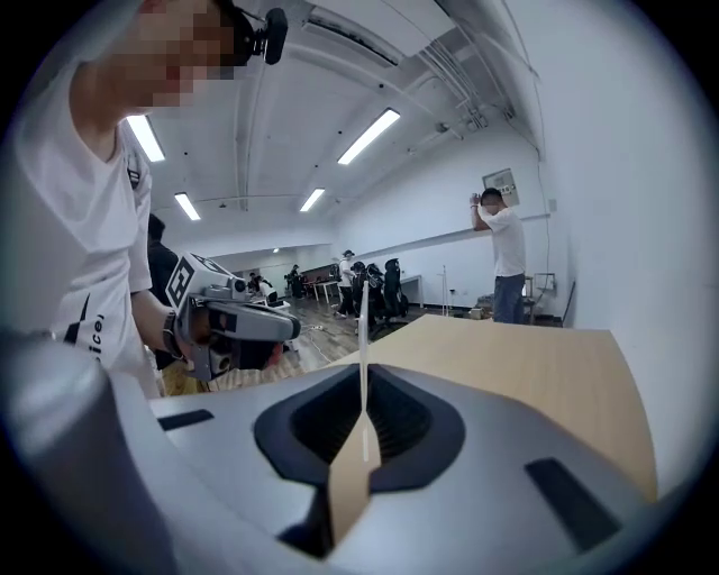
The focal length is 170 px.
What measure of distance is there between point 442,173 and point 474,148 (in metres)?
0.685

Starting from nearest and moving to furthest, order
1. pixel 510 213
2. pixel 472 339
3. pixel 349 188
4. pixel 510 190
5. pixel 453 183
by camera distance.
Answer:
pixel 472 339 < pixel 510 213 < pixel 510 190 < pixel 453 183 < pixel 349 188

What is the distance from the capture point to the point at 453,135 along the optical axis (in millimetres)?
2043

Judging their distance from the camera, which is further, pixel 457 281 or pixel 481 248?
pixel 457 281

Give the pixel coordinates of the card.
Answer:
[363,326]

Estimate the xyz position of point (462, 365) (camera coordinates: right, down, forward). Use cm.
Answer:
(33.5, 28.3, 49.9)

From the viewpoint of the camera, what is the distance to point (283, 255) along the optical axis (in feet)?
18.433

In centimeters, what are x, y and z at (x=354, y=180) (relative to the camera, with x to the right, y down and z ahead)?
(-23.8, -251.5, 376.9)

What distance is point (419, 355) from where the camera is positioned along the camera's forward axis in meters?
0.623

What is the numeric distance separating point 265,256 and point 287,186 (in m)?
2.659

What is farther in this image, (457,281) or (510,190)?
(457,281)

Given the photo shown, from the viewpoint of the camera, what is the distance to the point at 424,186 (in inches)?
111.07

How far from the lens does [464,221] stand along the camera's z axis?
2.438 m

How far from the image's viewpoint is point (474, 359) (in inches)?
19.98

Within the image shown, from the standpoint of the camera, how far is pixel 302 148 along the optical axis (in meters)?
2.493

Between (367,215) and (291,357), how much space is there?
3680 mm

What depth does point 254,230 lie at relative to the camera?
4.359 m

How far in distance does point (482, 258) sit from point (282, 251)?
577.2 cm
